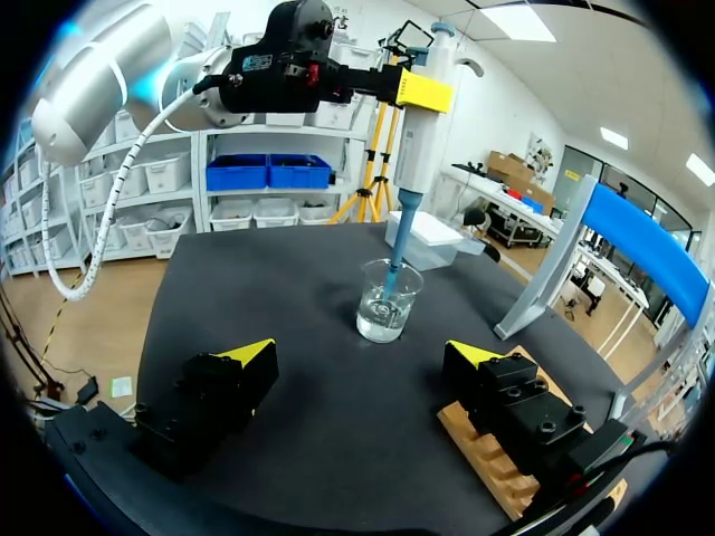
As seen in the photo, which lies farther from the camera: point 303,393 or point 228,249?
point 228,249

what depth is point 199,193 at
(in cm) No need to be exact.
126

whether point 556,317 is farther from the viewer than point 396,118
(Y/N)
N

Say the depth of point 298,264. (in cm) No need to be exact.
38

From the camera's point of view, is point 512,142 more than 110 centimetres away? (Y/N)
Y

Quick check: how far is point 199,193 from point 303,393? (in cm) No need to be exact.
159

